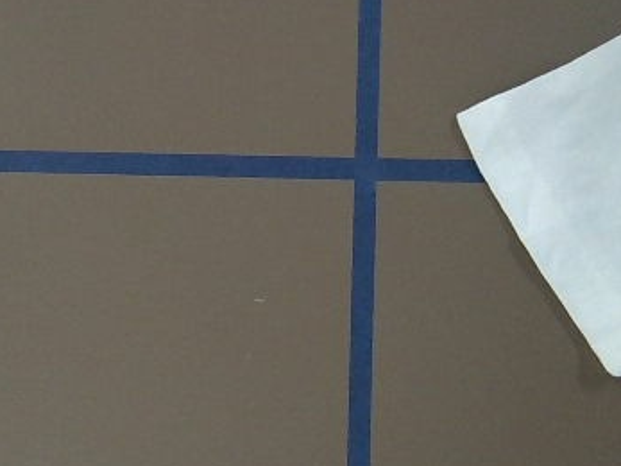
- Let me know whether the spot at pixel (548, 273) is farther from the camera than 800 millimetres. Write 1 for yes and 0 for no.
- 0
- Tell me how far into the scene the spot at pixel (174, 47) sits, measured from the camera. Tell me briefly.
- About 365 millimetres.
- Checking: how far is the spot at pixel (519, 307) from my camera right now? Tell me briefly.
- Roughly 366 millimetres.
- What's the range from the camera to the spot at pixel (348, 319)? Tell me briefly.
- Approximately 365 millimetres.
